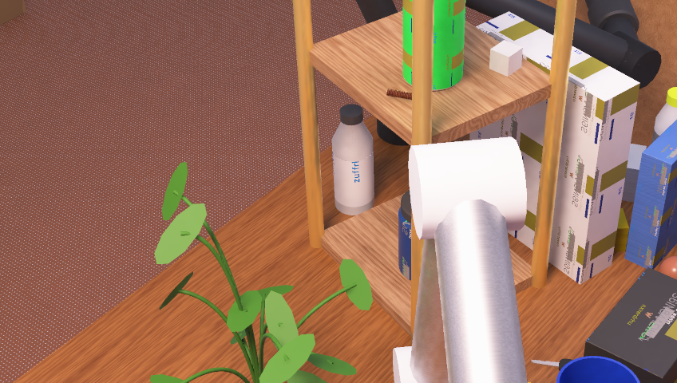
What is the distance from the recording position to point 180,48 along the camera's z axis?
349.4 centimetres

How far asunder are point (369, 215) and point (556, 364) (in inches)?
13.21

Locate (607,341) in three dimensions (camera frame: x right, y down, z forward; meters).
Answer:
(0.300, 0.167, 1.255)

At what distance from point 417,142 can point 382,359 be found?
310mm

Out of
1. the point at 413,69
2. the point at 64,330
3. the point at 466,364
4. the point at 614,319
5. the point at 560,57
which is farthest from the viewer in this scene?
the point at 64,330

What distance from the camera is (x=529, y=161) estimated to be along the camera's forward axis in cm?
139.1

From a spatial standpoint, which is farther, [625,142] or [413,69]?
[625,142]

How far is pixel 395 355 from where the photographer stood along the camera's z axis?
3.445 ft

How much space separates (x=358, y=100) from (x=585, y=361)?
37.2 centimetres

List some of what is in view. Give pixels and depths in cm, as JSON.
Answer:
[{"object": "block", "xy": [505, 57], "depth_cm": 122.6}]

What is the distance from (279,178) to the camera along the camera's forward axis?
2966 mm

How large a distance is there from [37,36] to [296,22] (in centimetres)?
250.2

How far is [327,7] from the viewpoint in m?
3.656

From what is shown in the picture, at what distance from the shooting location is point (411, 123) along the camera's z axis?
1177 millimetres

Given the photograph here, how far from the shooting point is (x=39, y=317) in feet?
8.515

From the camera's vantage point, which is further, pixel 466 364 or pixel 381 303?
pixel 381 303

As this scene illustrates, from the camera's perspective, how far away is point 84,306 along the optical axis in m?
2.617

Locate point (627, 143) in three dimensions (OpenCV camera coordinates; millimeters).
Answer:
(336, -56, 1310)
